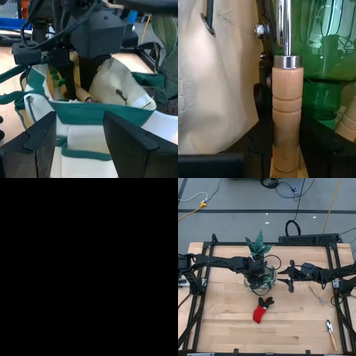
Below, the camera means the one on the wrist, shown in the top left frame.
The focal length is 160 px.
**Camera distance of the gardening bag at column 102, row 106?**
5.5 inches

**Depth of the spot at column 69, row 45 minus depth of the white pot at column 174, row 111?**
-3.2 inches

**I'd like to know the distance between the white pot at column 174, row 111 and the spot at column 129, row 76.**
4.9 inches

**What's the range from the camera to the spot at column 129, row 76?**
8.6 inches

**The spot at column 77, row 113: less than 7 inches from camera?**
Yes

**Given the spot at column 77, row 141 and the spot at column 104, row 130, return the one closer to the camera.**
The spot at column 104, row 130

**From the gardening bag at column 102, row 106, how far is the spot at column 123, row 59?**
19.0 inches

